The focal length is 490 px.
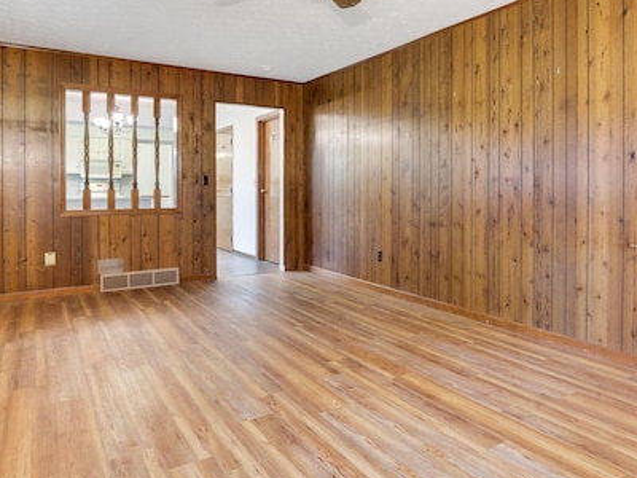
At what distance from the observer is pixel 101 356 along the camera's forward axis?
337 centimetres

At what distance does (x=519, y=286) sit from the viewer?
140 inches

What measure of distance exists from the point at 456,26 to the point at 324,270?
330cm

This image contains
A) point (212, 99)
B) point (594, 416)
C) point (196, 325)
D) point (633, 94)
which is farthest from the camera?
point (212, 99)

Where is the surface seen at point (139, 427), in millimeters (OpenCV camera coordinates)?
(-796, 845, 2372)

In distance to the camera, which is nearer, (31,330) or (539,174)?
(539,174)

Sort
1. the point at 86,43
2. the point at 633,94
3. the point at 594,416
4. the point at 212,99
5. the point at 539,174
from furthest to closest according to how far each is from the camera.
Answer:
the point at 212,99, the point at 86,43, the point at 539,174, the point at 633,94, the point at 594,416

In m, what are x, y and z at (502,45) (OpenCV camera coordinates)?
(1.44, -1.51, 3.56)

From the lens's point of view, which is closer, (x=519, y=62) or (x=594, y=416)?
(x=594, y=416)

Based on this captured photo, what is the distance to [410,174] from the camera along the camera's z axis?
4.66 m

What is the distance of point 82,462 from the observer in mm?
2100

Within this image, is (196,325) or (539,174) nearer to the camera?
(539,174)

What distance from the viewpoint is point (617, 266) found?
9.56ft

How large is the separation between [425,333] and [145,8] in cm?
330

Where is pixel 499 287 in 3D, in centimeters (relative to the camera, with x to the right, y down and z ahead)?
(143, 38, 375)

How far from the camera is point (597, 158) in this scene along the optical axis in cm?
297

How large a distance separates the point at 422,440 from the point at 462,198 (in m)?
2.41

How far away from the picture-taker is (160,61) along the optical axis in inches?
214

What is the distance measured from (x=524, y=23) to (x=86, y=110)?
14.5 ft

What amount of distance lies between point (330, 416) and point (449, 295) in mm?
2197

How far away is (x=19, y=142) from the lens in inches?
200

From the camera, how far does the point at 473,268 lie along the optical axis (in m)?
4.00

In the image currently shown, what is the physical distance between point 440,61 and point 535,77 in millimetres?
1073
